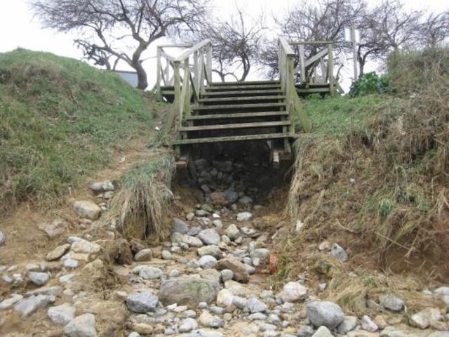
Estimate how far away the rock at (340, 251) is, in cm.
335.5
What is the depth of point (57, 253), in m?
3.324
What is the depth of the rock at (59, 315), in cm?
261.7
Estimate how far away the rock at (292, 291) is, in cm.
305.1
